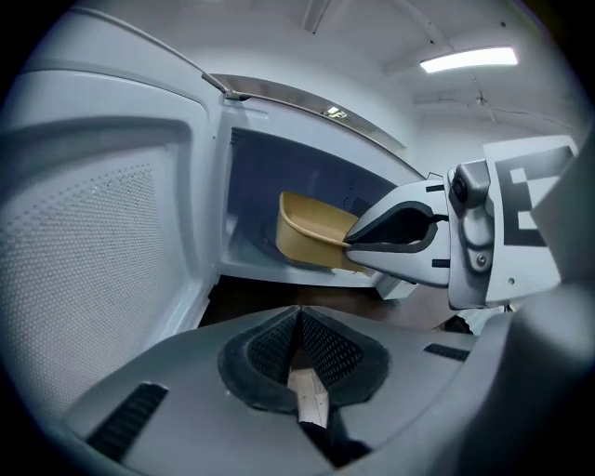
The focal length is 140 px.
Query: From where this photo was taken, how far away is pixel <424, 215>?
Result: About 0.098 m.
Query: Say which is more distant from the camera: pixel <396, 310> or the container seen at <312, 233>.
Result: Farther: pixel <396, 310>
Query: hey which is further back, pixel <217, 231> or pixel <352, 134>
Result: Pixel <217, 231> is the more distant one.
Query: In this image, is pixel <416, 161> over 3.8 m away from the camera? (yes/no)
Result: No
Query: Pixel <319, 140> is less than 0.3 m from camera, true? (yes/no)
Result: Yes
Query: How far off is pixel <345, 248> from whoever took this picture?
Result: Somewhere near 0.150 m.
